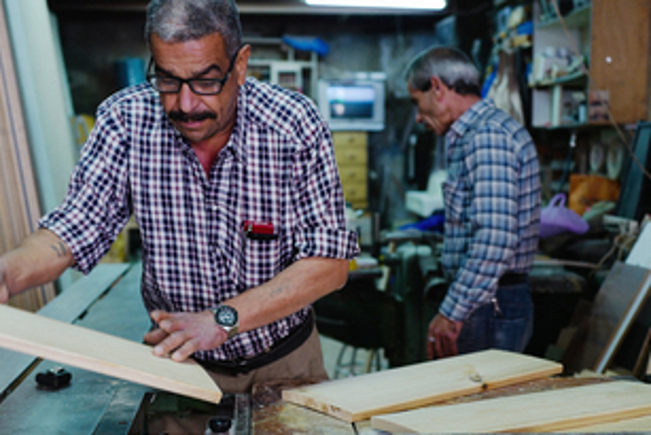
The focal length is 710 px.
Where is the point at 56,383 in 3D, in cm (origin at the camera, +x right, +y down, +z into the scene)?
(-60, 37, 153)

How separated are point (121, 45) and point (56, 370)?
8.27 m

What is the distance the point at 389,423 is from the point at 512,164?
5.23 feet

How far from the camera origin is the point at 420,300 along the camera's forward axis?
3.88 meters

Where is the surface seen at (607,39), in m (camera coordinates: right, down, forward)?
(1.66, -1.04, 4.26)

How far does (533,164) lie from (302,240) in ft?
4.66

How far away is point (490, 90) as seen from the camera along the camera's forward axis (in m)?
5.88

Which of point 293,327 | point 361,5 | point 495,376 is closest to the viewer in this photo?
point 495,376

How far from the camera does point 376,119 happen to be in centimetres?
914

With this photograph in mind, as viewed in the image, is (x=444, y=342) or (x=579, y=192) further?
(x=579, y=192)

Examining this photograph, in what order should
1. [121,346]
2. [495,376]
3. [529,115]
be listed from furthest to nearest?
[529,115] → [495,376] → [121,346]

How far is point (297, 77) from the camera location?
8941mm

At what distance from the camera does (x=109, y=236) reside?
5.70 feet

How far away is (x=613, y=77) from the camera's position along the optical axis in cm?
428

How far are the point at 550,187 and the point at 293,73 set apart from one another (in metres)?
4.21

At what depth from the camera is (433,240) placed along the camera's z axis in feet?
14.6

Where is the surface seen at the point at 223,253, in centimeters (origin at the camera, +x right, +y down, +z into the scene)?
(-25, 9, 171)

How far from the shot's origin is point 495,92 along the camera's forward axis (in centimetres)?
584

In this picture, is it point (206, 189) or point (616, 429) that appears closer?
point (616, 429)

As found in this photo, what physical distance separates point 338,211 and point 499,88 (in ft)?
14.6

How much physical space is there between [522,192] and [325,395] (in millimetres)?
1613

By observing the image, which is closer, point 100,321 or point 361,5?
point 100,321

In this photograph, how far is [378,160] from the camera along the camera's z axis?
9.64 m
